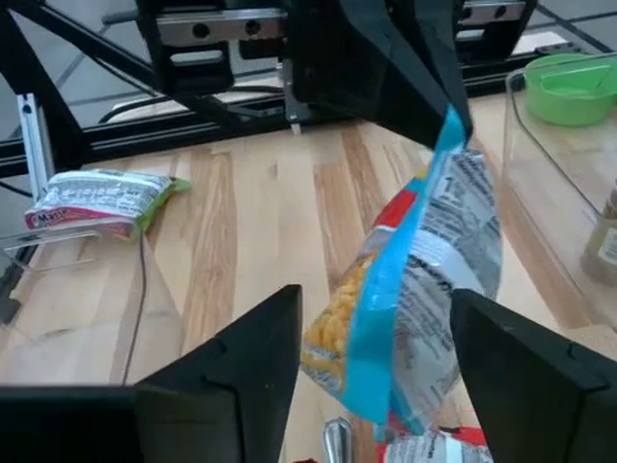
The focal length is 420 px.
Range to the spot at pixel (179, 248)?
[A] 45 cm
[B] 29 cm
A
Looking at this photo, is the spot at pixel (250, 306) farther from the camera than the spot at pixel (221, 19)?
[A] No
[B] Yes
B
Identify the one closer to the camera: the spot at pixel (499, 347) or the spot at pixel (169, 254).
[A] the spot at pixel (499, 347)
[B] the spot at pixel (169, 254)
A
